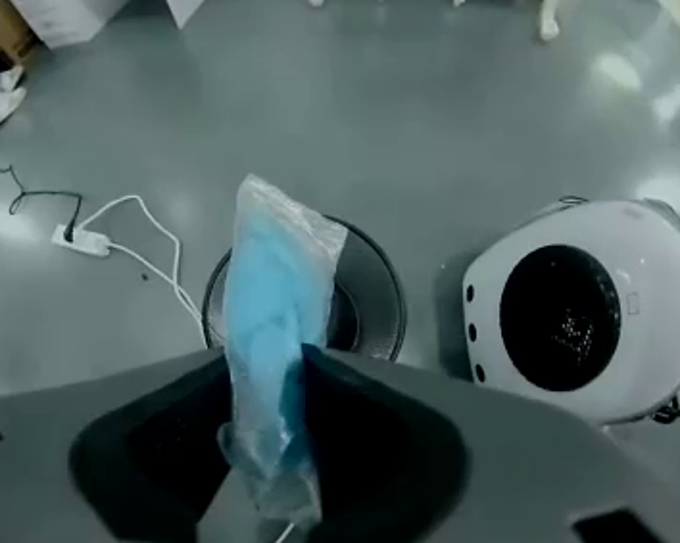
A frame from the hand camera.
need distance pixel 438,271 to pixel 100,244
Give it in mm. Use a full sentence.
The segment joining pixel 438,271 and pixel 100,244 has a length of 814 millimetres.
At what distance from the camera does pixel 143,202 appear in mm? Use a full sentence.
The estimated depth of pixel 143,202 from the camera is 636 millimetres.
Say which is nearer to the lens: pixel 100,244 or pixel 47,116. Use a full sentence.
The nearer to the camera, of pixel 100,244 and pixel 47,116, is pixel 100,244.
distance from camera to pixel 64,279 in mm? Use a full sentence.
Along the camera's viewing axis, pixel 64,279 is 573 millimetres out.
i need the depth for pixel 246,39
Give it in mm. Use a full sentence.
Pixel 246,39 appears at a camera distance of 803 millimetres.
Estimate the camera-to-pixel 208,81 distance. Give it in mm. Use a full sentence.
The depth of pixel 208,81 is 744 millimetres.
